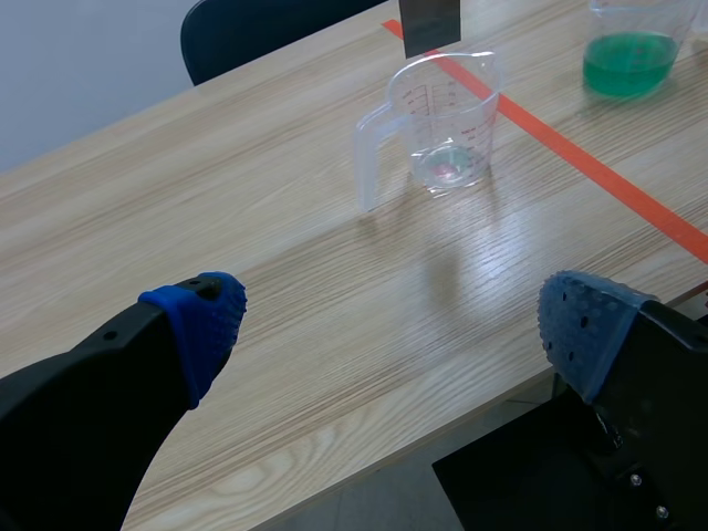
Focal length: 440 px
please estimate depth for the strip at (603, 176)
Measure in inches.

14.2 inches.

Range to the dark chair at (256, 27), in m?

0.653 meters.

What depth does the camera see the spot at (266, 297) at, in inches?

14.4 inches.

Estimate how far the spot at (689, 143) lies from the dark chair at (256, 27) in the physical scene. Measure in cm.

58.5 centimeters.

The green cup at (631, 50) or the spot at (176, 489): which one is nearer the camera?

The spot at (176, 489).

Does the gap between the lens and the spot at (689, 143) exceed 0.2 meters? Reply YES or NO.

YES.

